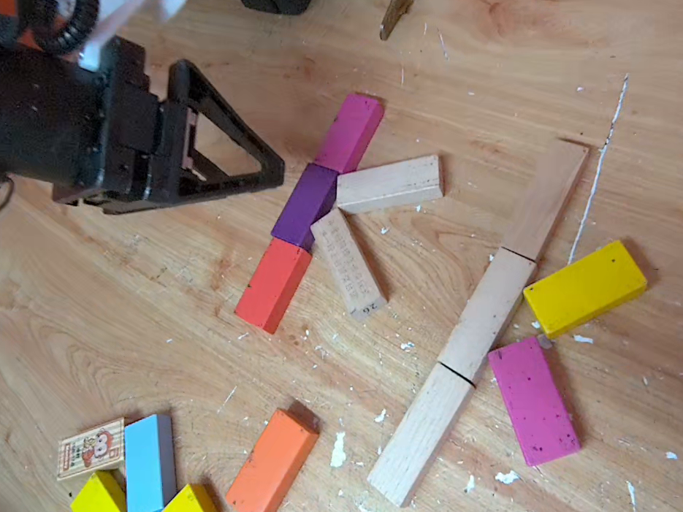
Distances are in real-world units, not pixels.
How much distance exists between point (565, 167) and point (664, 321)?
0.340ft

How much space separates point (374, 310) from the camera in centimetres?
32.8

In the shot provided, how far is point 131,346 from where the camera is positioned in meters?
0.404

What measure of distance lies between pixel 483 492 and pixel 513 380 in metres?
0.060

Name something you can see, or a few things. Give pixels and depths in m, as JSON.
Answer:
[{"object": "light blue block", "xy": [148, 466], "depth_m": 0.337}, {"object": "orange block", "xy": [272, 466], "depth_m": 0.300}, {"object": "picture tile", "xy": [91, 448], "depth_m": 0.364}]

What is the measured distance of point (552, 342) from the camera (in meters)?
0.273

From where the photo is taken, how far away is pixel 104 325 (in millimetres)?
426

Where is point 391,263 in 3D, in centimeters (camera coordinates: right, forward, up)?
(3.6, 33.7, -0.6)

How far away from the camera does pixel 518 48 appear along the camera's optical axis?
36.4 centimetres

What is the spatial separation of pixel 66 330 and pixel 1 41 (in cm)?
26.8

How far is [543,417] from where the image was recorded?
246 millimetres

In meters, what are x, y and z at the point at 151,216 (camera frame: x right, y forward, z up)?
(-0.165, 0.454, 0.030)

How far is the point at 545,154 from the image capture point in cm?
30.9

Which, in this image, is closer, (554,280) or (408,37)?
(554,280)

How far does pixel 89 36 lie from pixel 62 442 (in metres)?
0.279

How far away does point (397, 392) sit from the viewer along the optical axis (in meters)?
0.300

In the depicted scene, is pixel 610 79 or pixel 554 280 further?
pixel 610 79

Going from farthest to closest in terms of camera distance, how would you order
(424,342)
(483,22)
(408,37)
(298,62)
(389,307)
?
(298,62) → (408,37) → (483,22) → (389,307) → (424,342)
